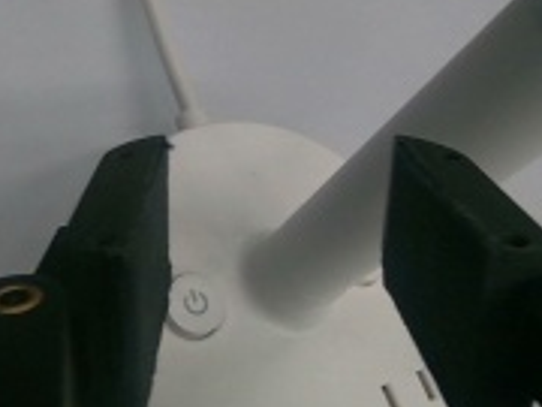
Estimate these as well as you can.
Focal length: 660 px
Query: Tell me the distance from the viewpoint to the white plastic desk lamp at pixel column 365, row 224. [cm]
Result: 12.1 cm
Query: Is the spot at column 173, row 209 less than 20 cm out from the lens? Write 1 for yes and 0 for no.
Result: 1
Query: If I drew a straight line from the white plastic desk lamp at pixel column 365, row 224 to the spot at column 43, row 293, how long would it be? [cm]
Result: 6.6 cm
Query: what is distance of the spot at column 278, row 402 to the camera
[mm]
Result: 159 mm
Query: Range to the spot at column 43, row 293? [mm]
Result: 70 mm
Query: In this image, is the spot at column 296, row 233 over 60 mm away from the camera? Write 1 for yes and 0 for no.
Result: 1
